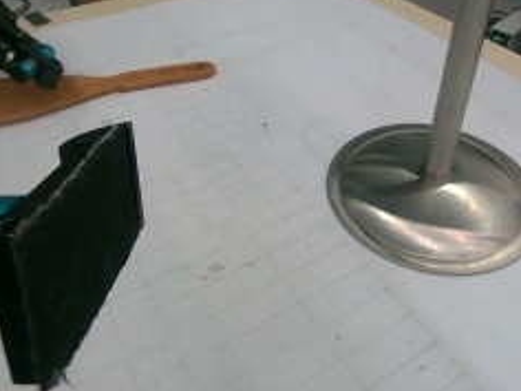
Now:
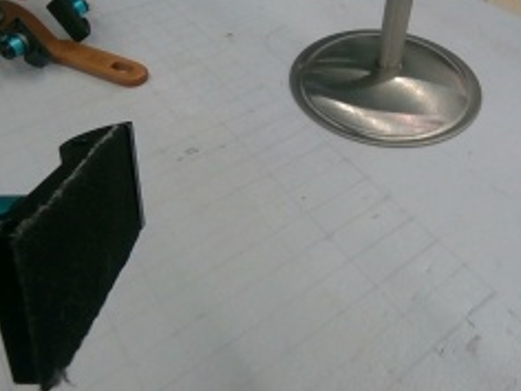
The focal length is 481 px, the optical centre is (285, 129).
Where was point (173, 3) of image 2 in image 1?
[208, 85]
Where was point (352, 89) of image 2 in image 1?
[395, 195]
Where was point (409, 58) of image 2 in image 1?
[460, 162]
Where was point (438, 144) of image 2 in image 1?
[494, 273]
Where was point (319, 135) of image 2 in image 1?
[357, 254]
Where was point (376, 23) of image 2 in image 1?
[424, 117]
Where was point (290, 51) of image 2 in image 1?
[328, 148]
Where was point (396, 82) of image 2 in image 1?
[445, 190]
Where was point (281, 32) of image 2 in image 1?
[319, 122]
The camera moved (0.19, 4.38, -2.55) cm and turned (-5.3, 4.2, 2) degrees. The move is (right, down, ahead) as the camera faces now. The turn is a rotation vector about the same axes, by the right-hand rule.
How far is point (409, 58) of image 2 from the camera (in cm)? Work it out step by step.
Same point in image 1: (460, 162)
Lens distortion: small
Corrected for the turn = (460, 162) rotated by (5.3, -4.2, -2) degrees = (421, 112)
Shift in y = 112 - 58 = 54 px
Pixels from centre = 112 - 129 = -17 px
Depth = (focal length * move down - pixels from centre * move ahead) / shift = (481 * 4.38 - (-17) * (-2.55)) / 54 = (2106.78 - 43.35) / 54 = 2063.43 / 54 = 38.2 cm
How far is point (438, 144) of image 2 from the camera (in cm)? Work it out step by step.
Same point in image 1: (494, 273)
Lens distortion: small
Corrected for the turn = (494, 273) rotated by (5.3, -4.2, -2) degrees = (453, 216)
Shift in y = 216 - 144 = 72 px
Pixels from centre = 216 - 129 = 87 px
Depth = (focal length * move down - pixels from centre * move ahead) / shift = (481 * 4.38 - 87 * (-2.55)) / 72 = (2106.78 - (-221.85)) / 72 = 2328.63 / 72 = 32.3 cm
